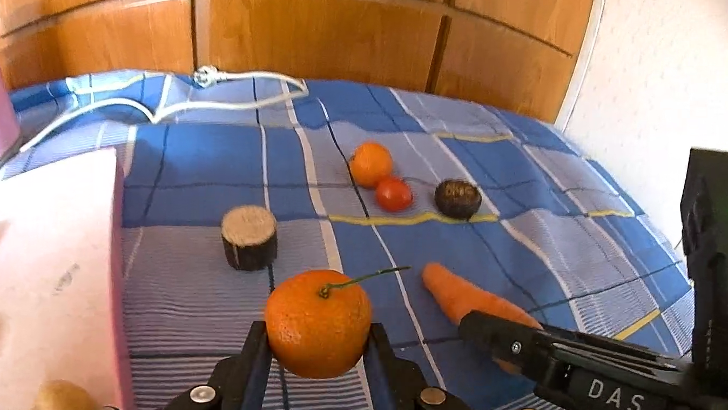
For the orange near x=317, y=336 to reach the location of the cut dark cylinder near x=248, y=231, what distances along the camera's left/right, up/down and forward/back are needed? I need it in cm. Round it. Left: 4 centimetres, up: 4 centimetres and forward: 9 centimetres
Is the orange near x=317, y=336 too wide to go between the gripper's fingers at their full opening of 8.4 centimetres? No
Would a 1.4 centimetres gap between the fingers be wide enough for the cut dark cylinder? No
